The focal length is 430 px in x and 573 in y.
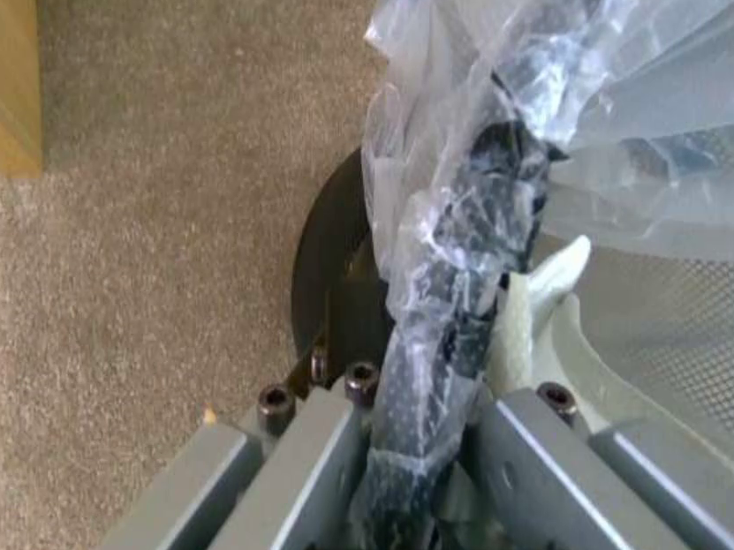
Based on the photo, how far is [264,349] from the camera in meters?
0.338

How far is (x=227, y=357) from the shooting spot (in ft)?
1.075

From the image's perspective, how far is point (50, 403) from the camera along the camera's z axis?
0.928ft

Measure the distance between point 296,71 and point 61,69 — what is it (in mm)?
183

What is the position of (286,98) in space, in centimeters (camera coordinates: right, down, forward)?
(-7.0, -11.5, 36.9)

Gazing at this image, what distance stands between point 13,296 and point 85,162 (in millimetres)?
86

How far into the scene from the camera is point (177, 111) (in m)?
0.337

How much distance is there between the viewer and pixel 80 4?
0.321 m

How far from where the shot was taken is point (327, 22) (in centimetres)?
39.2

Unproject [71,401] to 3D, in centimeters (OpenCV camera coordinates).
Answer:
(-20.7, 6.6, 28.7)

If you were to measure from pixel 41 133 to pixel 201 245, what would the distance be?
0.425ft

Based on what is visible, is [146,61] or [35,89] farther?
[146,61]

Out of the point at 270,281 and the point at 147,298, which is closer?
the point at 147,298

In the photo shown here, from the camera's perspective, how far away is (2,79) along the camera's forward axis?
0.244 meters

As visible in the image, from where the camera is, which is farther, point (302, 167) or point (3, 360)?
point (302, 167)

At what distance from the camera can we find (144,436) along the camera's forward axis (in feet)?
0.988

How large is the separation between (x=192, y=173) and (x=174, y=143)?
2.3 cm

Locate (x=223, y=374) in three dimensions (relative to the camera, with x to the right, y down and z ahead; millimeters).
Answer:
(-111, 58, 325)

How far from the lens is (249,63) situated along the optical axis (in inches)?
14.25

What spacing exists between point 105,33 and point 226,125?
0.106 m

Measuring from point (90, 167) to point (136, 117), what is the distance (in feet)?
0.146
